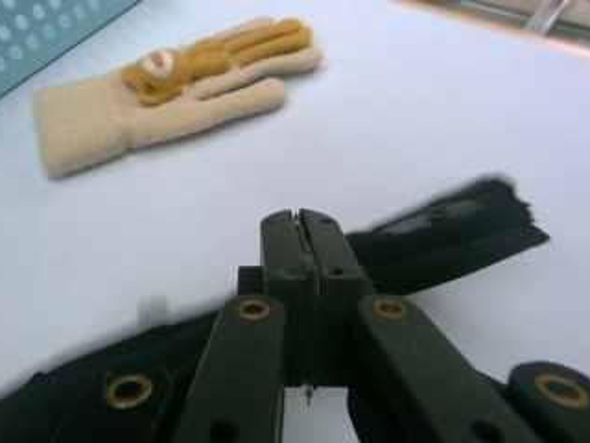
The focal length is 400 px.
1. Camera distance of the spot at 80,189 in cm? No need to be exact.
Depth: 24 centimeters.
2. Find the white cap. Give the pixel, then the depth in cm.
I can't spot any white cap.
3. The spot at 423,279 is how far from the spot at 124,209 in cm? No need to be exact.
I get 17 centimeters.
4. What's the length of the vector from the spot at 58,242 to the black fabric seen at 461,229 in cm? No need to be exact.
Roughly 21 centimeters in a straight line.
